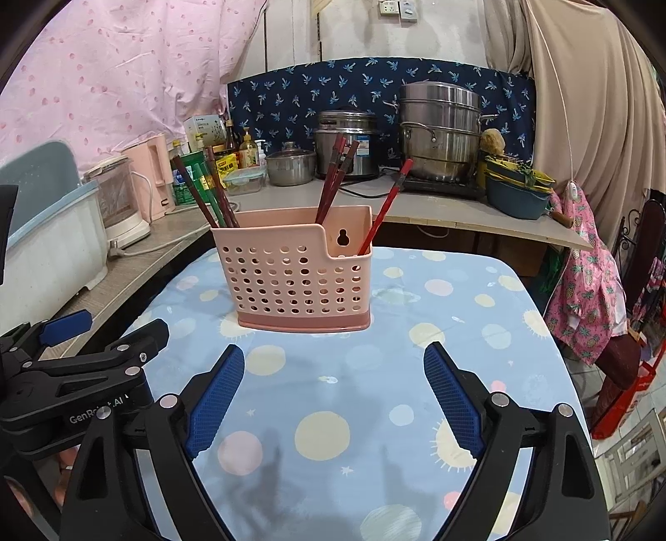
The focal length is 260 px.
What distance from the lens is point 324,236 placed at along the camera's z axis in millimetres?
261

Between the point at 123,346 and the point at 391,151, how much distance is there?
1.18 metres

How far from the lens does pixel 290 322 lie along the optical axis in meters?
0.33

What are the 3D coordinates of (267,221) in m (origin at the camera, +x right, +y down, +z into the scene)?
(-0.086, -0.075, 0.319)

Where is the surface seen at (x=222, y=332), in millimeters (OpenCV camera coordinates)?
(-157, 74, 332)

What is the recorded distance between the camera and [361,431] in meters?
0.21

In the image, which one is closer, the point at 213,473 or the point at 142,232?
the point at 213,473

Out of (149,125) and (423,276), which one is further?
(149,125)

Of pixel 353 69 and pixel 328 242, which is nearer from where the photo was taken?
pixel 328 242

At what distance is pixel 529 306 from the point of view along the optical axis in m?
0.33

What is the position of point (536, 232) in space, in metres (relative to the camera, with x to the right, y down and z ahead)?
(0.544, -0.129, 0.531)

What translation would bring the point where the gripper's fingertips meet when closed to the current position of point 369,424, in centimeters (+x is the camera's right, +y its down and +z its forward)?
(3.2, 10.3, 9.0)

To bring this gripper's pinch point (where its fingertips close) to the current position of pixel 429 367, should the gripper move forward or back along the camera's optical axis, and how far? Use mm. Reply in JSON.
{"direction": "back", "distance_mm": 28}

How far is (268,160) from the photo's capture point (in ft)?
2.71

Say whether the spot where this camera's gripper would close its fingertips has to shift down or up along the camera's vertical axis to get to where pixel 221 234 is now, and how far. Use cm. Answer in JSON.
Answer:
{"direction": "up", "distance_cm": 8.8}

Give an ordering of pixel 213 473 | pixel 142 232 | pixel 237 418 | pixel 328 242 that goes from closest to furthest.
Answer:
pixel 213 473
pixel 237 418
pixel 328 242
pixel 142 232

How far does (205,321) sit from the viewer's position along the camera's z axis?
0.35 metres

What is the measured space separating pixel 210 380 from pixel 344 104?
116.4cm

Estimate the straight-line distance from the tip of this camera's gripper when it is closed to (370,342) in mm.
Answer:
190

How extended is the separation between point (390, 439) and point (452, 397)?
166 mm

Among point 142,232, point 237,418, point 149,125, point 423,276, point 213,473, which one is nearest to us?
point 213,473

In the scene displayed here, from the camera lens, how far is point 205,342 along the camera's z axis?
12.42 inches

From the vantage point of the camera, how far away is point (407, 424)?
0.21 meters

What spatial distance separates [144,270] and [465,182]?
0.90m

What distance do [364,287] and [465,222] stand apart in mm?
403

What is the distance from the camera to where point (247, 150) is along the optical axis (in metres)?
0.95

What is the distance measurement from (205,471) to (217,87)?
1334 millimetres
